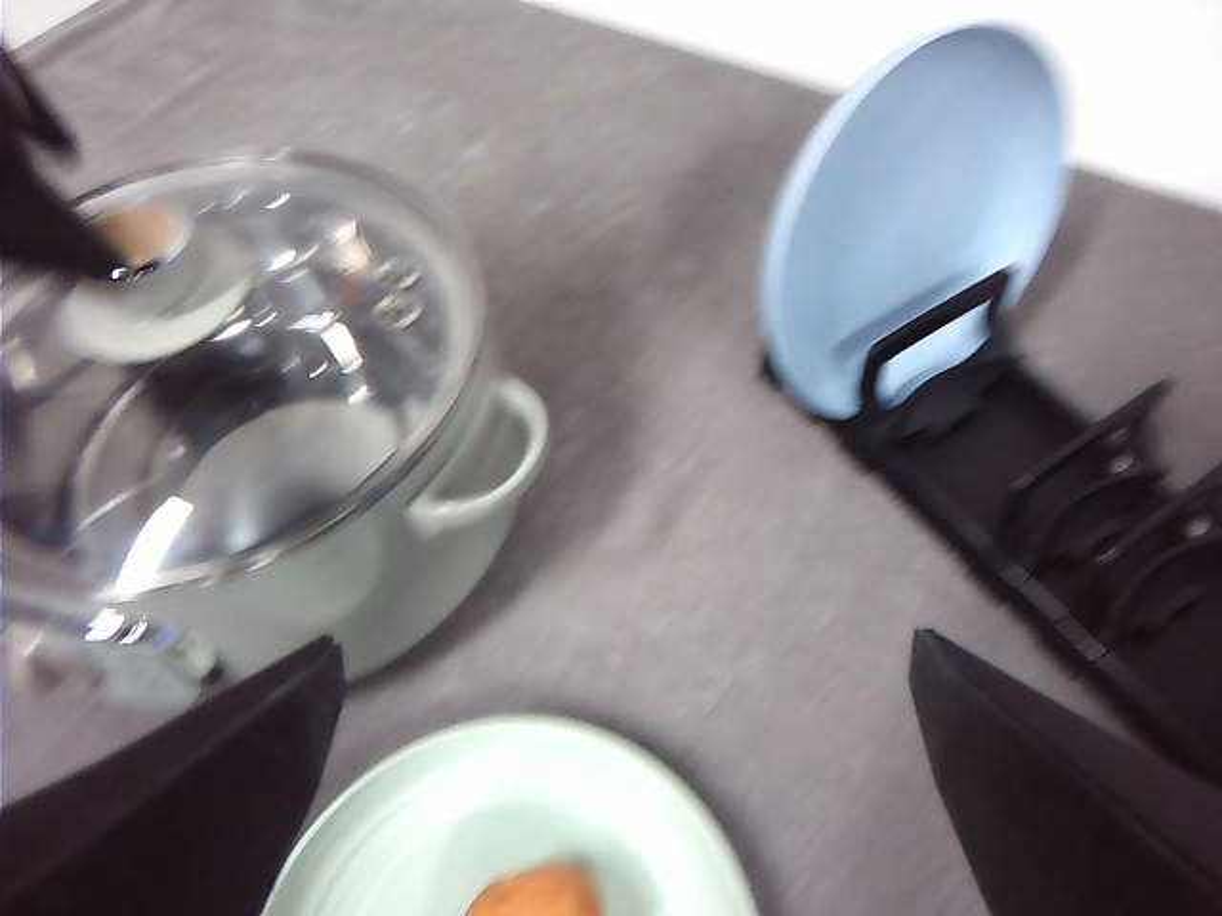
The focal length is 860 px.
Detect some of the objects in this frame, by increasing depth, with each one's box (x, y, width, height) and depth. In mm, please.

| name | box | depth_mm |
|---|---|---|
| orange food piece | [92, 204, 84, 63] | 322 |
| light green plate | [265, 716, 491, 200] | 380 |
| black dish rack | [817, 271, 405, 511] | 437 |
| light blue plate | [762, 27, 305, 391] | 445 |
| glass pot lid | [0, 153, 483, 446] | 466 |

